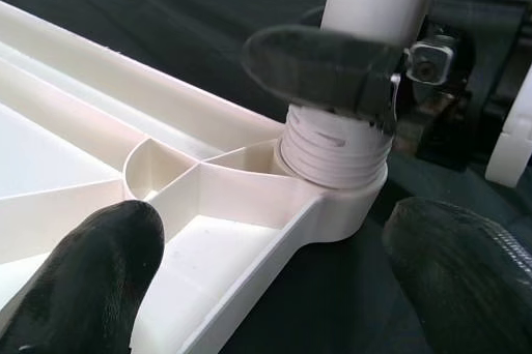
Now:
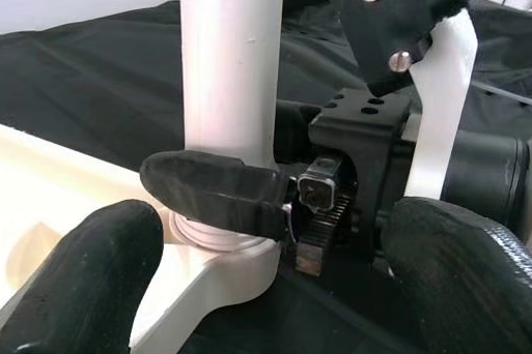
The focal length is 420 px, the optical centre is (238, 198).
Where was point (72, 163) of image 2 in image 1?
[156, 89]
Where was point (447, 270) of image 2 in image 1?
on the gripper
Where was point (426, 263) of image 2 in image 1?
on the gripper
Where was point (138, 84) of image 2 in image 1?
[209, 20]
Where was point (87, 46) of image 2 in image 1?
out of view
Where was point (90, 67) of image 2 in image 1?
out of view
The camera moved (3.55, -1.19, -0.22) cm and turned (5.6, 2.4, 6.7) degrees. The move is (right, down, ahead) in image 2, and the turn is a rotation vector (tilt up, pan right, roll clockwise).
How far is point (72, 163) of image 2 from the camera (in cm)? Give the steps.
Match in image 1: (156, 89)
Lens distortion: small
Corrected for the turn = (156, 89) rotated by (-5.6, -2.4, -6.7) degrees = (130, 142)
Parallax in x = 130 - 72 = 58 px
Pixels from centre = 130 - 238 = -108 px
Depth = (focal length * move right - pixels from centre * move ahead) / parallax = (420 * 3.55 - (-108) * (-0.22)) / 58 = (1491 - 23.76) / 58 = 1467.24 / 58 = 25.3 cm
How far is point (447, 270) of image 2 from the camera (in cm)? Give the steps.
Match in image 1: it moves with the camera, so can't triangulate
Estimated depth: about 7.4 cm
